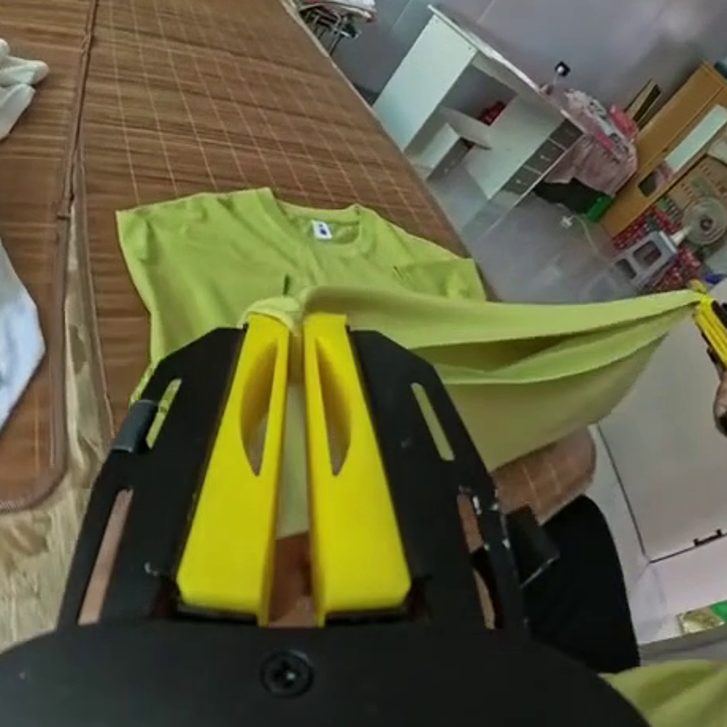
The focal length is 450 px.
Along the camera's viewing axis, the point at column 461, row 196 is 2.38 metres out.
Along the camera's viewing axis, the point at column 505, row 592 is 0.07 metres out.
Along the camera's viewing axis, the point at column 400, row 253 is 0.72 metres out.
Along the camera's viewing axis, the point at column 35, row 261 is 0.38 metres out.
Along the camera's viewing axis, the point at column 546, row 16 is 2.23 metres out.
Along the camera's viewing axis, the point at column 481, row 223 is 2.39 metres out.
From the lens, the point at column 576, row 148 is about 2.66 metres away.
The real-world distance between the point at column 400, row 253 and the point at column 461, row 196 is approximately 1.89 metres.
